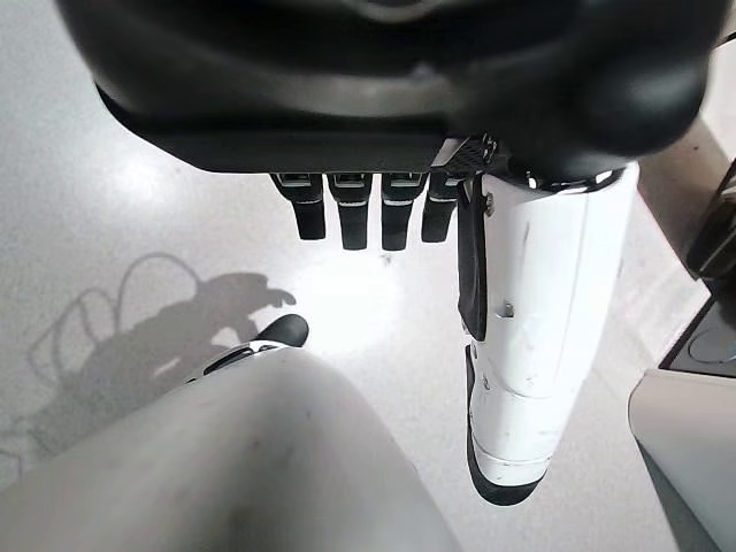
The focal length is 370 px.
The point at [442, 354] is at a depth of 659 mm.
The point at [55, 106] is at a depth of 591 mm.
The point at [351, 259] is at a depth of 640 mm.
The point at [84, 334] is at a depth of 570 mm.
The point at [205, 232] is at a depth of 618 mm.
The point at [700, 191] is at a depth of 828 mm.
